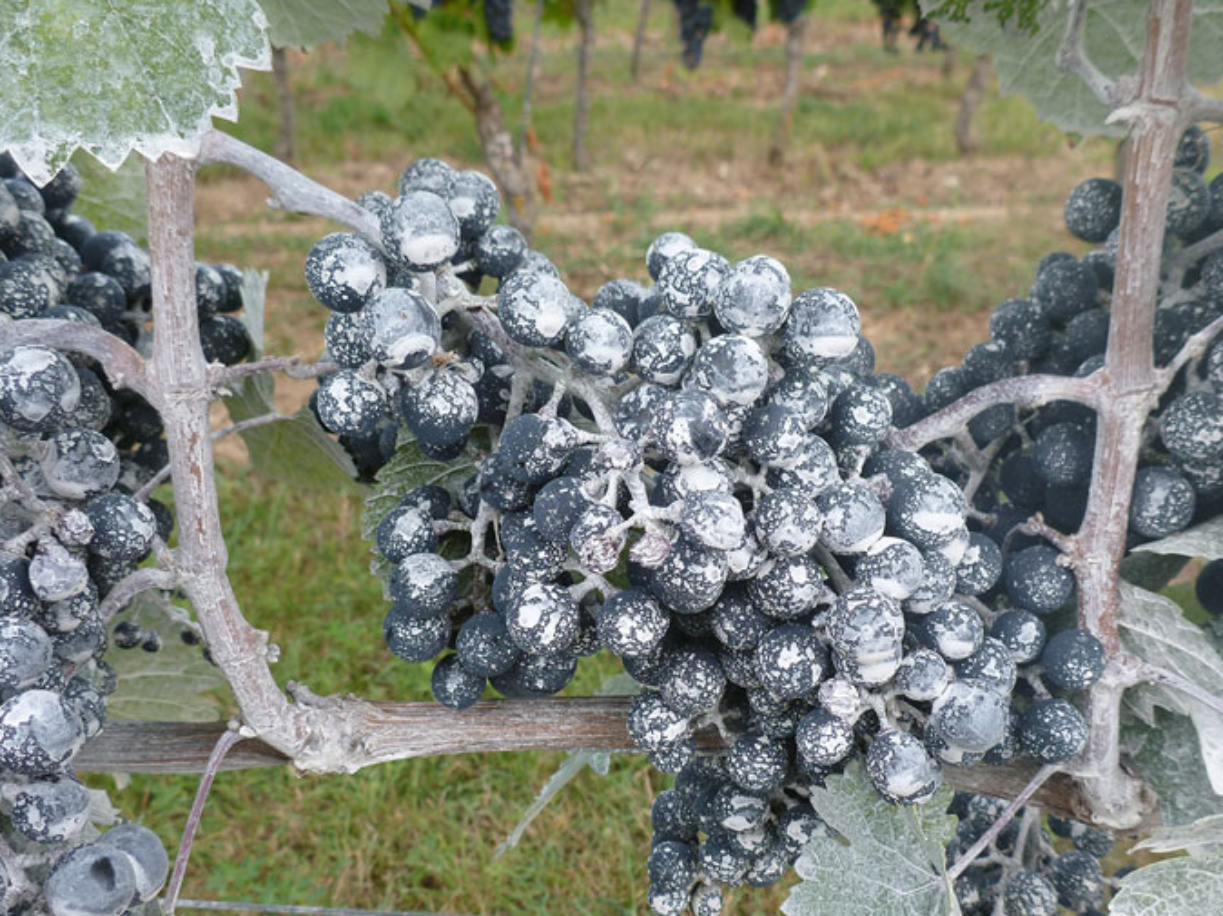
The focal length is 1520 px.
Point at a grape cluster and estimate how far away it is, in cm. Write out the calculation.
Pixel: (688, 525)
Opposite edges: (313, 253), (1064, 759)
Size in the image = √((1064 − 313)² + (759 − 253)²) = 906 px
Real size ≈ 16.9 cm
Distance = focal length × real size / size in the image = 1520 × 16.9 / 906 = 28.4 cm
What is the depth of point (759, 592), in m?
0.28
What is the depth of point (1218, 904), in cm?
29.3
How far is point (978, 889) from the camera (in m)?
0.37
